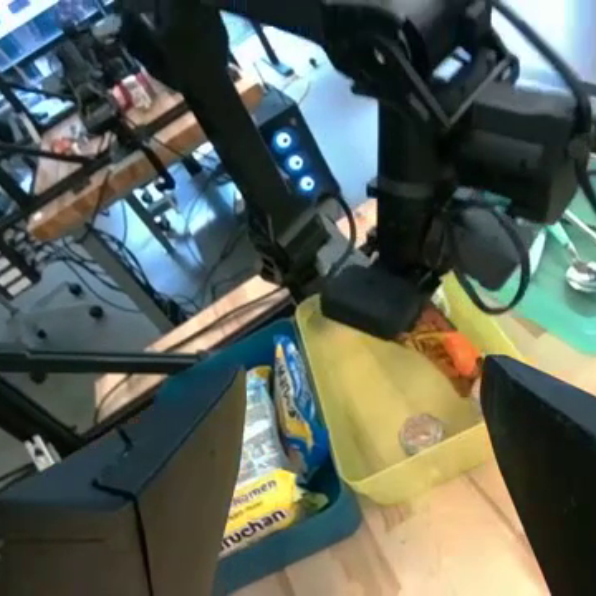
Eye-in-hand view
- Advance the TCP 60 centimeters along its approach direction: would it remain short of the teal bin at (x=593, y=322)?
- Nope.
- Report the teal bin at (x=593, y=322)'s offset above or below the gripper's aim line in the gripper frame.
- 13.5 centimeters down.
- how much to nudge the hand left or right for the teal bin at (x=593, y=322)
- 22.8 centimeters to the right.
